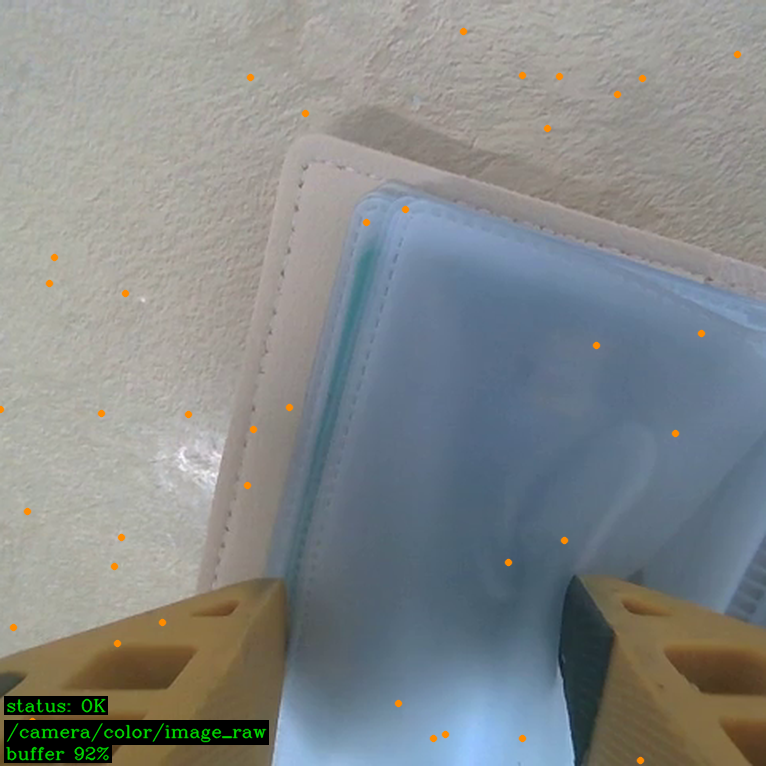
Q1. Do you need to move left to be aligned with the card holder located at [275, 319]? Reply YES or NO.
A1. YES

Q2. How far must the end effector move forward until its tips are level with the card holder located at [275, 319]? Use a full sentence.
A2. Counting only the direction the gripper points, the card holder located at [275, 319] is ahead of the jaw tips by 2.2 centimeters.

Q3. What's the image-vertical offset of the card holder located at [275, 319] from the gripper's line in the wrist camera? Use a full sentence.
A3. The TCP, moving up or down in the tool frame to center on the card holder located at [275, 319], needs to go 3.7 centimeters up.

